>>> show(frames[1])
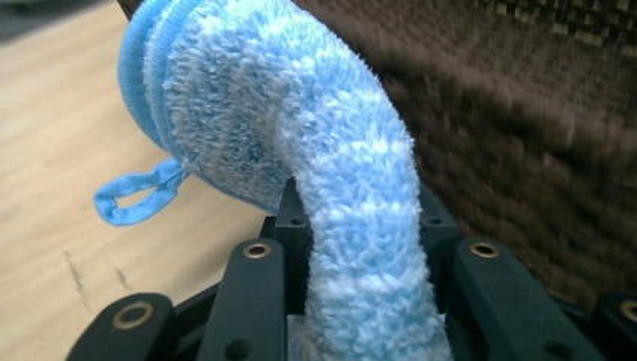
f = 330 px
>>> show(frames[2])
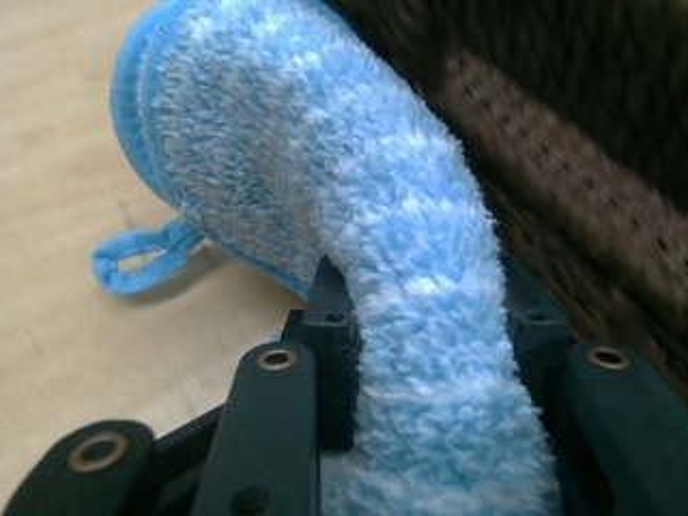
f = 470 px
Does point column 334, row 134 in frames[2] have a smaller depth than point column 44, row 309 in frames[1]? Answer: yes
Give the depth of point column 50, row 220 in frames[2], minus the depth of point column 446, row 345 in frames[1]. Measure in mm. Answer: 119
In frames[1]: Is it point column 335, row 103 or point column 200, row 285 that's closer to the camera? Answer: point column 335, row 103
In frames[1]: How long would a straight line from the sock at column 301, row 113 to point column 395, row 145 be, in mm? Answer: 23
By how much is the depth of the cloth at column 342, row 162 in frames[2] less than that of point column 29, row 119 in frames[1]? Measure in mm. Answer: 176
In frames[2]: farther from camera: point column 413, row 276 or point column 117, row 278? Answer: point column 117, row 278
